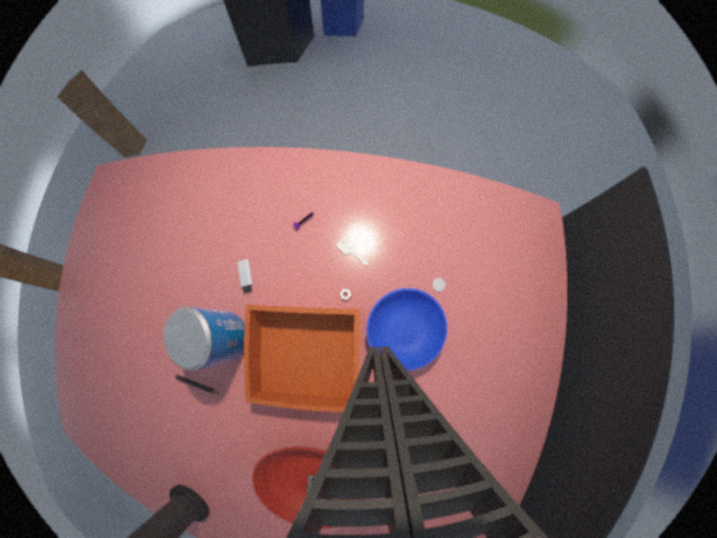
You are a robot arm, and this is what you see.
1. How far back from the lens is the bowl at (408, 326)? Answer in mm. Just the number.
334
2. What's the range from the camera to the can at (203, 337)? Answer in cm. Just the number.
22.5
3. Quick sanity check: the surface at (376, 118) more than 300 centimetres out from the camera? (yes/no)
No.
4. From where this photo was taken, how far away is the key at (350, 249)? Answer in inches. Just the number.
14.0
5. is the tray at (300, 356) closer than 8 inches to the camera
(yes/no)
No.
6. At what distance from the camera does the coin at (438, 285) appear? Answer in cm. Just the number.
34.8
